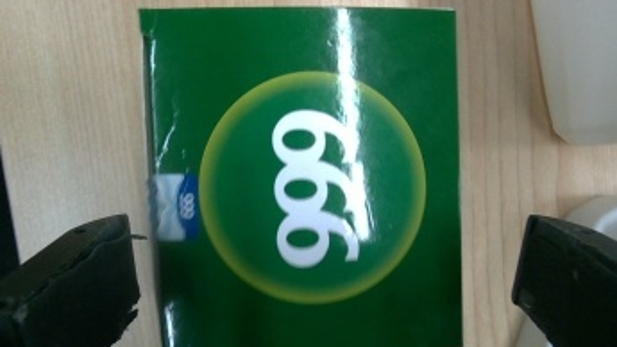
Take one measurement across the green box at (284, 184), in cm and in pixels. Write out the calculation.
Physical size ≈ 7.3 cm
Edge pixels: (152, 191), (458, 175)
Size in pixels = sqrt((458 - 152)^2 + (191 - 175)^2) = 306 px
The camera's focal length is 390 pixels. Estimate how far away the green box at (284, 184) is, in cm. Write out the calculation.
Distance from the camera = focal length * physical size / size in pixels = 390 * 7.3 / 306 = 9.3 cm
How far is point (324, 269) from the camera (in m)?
0.093
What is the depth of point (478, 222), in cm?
17.6
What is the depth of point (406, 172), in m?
0.093
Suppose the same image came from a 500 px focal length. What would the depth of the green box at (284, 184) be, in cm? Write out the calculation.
Distance from the camera = focal length * physical size / size in pixels = 500 * 7.3 / 306 = 11.9 cm
